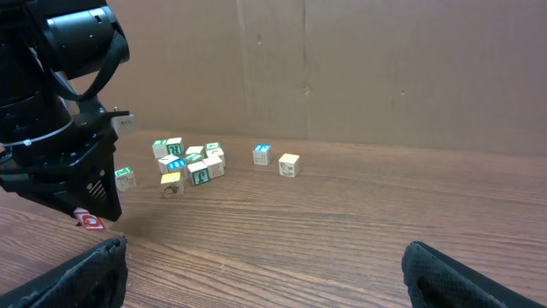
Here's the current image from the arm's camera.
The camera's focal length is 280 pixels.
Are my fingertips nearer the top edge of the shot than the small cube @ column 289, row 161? no
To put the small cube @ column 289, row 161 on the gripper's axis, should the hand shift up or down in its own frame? down
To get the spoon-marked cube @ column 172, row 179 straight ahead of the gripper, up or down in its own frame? down
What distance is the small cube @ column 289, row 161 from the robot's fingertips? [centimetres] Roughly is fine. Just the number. 40
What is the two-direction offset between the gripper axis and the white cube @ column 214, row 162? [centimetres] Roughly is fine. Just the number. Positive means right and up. -11, -16
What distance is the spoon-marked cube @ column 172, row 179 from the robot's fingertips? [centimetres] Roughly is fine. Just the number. 41
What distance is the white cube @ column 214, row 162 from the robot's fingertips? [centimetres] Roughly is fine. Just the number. 43
